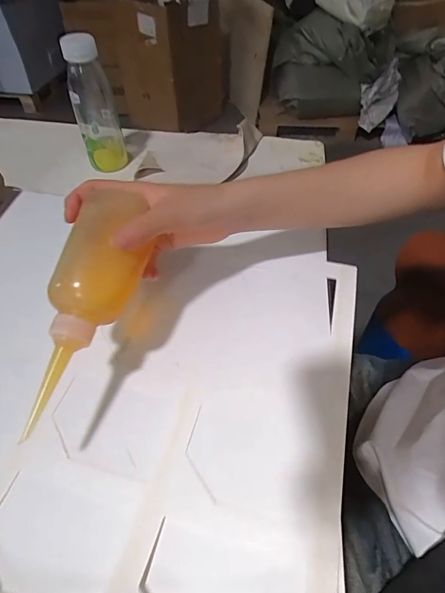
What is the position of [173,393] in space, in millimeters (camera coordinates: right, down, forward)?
(-43, 84, 323)

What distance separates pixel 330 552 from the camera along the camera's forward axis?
24.1cm

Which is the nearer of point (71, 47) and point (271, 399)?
point (271, 399)

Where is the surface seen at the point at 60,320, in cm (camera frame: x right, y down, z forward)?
(-11.4, 1.7, 26.0)

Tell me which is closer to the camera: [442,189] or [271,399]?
[271,399]

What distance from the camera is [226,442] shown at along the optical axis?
0.295 m

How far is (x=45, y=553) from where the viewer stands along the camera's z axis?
9.96 inches

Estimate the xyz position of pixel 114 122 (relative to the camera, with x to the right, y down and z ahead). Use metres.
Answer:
(-0.164, -0.263, 0.560)

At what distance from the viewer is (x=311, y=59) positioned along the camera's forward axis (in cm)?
206.2

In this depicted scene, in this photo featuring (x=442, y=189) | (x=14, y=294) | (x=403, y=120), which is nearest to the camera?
(x=442, y=189)

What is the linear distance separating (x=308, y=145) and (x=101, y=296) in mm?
450

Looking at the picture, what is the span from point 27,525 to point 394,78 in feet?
8.166

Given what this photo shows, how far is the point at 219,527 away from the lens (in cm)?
25.7

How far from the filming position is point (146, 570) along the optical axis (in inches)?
9.45

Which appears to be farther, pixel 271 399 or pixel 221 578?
pixel 271 399

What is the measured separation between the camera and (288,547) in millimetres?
246

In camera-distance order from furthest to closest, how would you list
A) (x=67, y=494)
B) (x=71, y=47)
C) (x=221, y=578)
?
(x=71, y=47) → (x=67, y=494) → (x=221, y=578)

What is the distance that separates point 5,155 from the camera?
65.0 cm

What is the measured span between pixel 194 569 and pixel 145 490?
0.201 feet

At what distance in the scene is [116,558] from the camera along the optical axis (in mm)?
247

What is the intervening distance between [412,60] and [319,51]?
513 millimetres

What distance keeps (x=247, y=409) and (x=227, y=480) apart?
57 millimetres
